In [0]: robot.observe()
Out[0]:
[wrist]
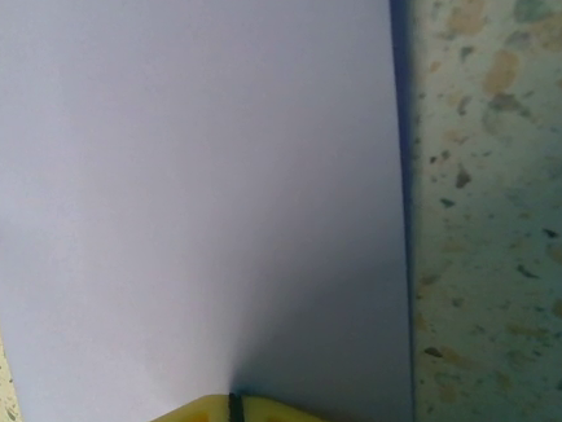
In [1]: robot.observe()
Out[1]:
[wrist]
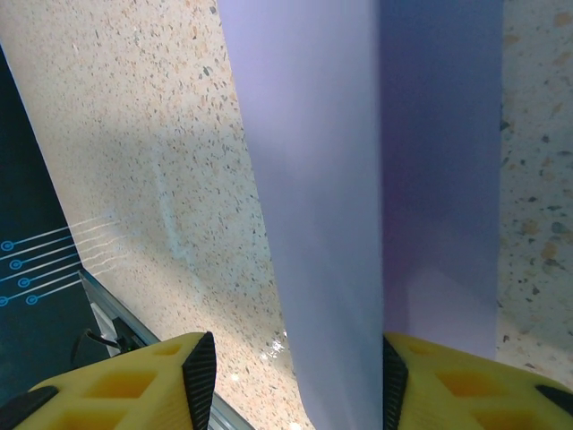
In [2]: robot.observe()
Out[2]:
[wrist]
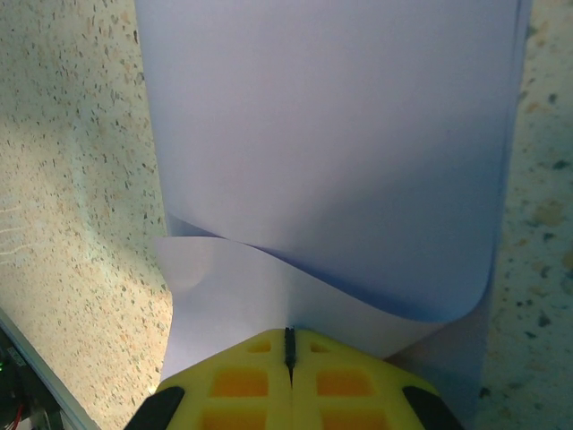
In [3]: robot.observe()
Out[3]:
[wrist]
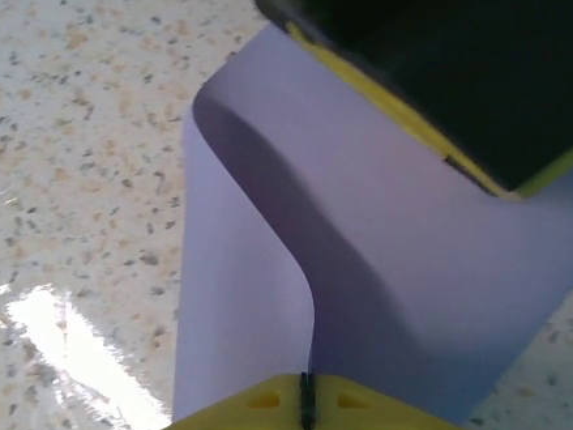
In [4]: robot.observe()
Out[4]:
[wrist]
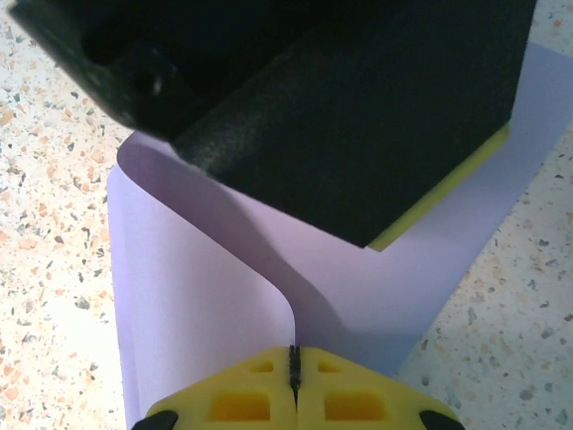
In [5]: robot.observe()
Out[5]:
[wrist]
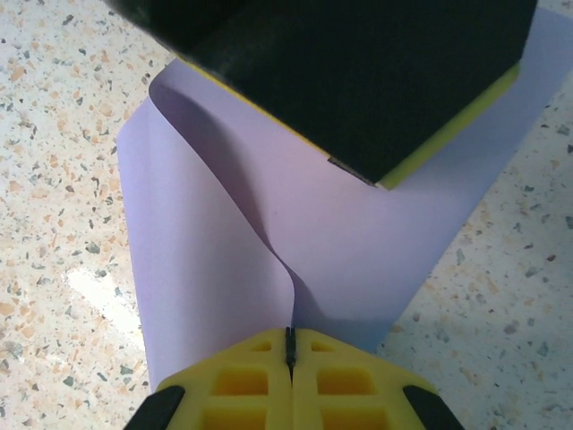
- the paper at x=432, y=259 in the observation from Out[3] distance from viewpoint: 11.9cm
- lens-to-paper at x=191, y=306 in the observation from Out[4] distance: 10.6cm
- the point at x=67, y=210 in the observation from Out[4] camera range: 11.7cm
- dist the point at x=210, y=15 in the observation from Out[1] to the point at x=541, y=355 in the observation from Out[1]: 17.0cm
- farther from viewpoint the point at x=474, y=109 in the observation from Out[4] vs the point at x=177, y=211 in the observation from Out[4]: the point at x=177, y=211 in the observation from Out[4]
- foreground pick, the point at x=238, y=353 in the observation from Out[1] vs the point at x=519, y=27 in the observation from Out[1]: the point at x=519, y=27 in the observation from Out[1]
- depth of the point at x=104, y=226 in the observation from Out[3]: 13.2cm
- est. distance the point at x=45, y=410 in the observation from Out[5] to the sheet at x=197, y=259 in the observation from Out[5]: 6.4cm
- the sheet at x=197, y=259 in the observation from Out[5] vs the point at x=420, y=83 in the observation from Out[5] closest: the point at x=420, y=83 in the observation from Out[5]
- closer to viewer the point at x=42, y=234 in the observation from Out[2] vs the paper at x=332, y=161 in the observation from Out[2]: the paper at x=332, y=161 in the observation from Out[2]
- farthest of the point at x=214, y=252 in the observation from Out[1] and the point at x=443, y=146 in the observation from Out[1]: the point at x=214, y=252 in the observation from Out[1]
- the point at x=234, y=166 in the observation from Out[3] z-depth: 12.9cm
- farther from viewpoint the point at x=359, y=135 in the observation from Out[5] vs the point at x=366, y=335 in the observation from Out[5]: the point at x=366, y=335 in the observation from Out[5]
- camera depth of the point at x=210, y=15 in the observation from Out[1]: 14.8cm
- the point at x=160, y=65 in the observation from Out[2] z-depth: 10.3cm
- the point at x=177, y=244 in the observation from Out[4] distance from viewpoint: 10.8cm
